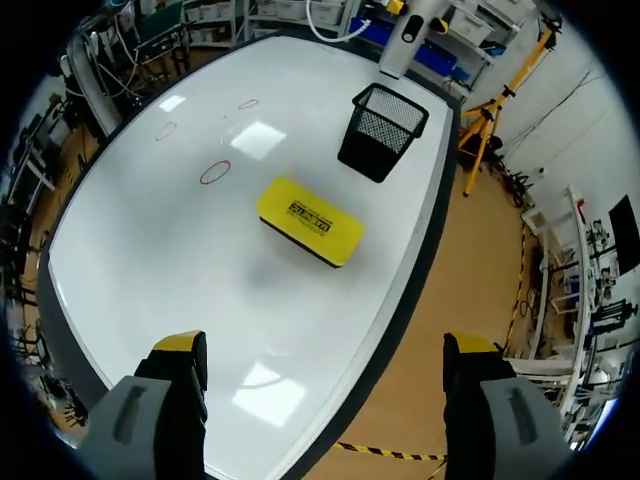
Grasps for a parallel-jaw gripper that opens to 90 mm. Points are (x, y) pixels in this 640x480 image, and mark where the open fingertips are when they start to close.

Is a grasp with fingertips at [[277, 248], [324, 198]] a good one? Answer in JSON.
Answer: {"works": true}

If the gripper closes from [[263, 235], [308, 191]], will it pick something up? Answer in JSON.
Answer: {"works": true}

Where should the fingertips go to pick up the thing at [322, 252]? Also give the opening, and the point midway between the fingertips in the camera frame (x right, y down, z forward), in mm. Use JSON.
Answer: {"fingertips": [[274, 245], [315, 193]], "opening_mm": 77, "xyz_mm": [-32, -30, 227]}

